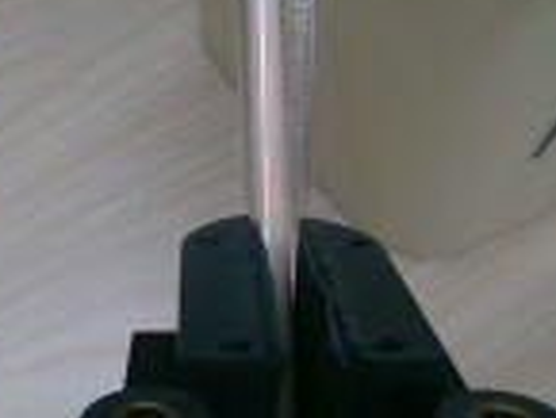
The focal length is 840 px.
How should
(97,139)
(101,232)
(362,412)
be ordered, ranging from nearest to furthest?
1. (362,412)
2. (101,232)
3. (97,139)

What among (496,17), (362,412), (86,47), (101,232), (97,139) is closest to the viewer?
(362,412)

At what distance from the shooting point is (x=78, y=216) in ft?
0.86

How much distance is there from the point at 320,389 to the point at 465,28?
0.12 metres

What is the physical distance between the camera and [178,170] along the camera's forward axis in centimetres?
27.8

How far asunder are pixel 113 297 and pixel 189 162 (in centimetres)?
5.8

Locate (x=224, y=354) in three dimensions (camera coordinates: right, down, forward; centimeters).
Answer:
(-0.5, 1.4, 7.8)

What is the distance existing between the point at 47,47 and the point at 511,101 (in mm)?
180

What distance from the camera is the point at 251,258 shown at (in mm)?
98

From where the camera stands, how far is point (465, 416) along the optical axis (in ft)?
0.24

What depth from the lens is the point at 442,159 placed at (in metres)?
0.23

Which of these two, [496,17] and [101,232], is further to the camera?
[101,232]

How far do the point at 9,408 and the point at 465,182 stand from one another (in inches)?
5.49

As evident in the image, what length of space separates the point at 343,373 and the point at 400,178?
0.17 m

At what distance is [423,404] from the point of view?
0.259 feet

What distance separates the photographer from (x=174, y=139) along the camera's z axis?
11.27 inches

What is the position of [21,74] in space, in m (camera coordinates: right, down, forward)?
(-0.095, -0.049, 0.301)

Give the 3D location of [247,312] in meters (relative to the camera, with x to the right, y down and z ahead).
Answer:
(-0.003, 0.011, 0.086)

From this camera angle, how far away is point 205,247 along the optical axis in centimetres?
9.9

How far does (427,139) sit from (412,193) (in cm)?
2.2

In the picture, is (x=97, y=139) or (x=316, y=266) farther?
(x=97, y=139)

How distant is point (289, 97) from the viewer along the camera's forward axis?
0.12 meters
